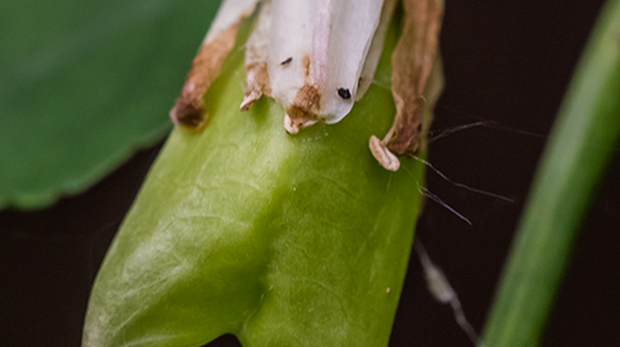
How far off is the wilted white flower at (327, 33) from whoever took this picture?
7.5 cm
Distance of the white flower petal at (325, 23) relative to the inflated seed capsule at (279, 195)?
0.9 cm
If you measured from the camera, how much farther would the spot at (27, 128) be than the white flower petal at (325, 23)?
3.3 cm
